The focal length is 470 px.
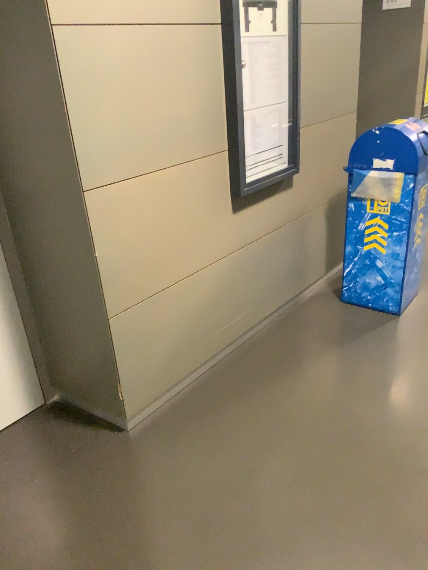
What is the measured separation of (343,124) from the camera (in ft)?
9.87

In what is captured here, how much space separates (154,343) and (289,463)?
754 mm

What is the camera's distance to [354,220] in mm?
2783

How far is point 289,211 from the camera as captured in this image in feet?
8.97

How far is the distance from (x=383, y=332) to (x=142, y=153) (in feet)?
5.62

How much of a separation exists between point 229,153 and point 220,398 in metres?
1.16

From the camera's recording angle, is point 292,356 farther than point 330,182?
No

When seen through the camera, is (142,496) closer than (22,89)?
No

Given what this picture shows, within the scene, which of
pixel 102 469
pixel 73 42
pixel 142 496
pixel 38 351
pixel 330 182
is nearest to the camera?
pixel 73 42

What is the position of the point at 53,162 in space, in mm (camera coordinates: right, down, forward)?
(-559, -408, 1660)

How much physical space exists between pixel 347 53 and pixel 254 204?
1.19 m

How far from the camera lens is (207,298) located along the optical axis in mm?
2326

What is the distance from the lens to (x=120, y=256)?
184cm

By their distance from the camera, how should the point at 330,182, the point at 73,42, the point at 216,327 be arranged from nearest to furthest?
the point at 73,42, the point at 216,327, the point at 330,182

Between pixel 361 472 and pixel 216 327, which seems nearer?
pixel 361 472

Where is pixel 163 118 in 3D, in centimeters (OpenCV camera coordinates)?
(-20, -62, 184)

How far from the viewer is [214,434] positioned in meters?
2.04

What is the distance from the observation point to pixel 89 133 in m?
1.61

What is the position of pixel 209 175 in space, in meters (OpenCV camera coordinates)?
(-0.02, -0.46, 2.14)

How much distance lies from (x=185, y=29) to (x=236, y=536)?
1.86 m

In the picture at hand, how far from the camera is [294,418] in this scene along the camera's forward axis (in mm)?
2096

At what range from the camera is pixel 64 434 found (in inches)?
82.8

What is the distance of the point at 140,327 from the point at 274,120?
1227 mm
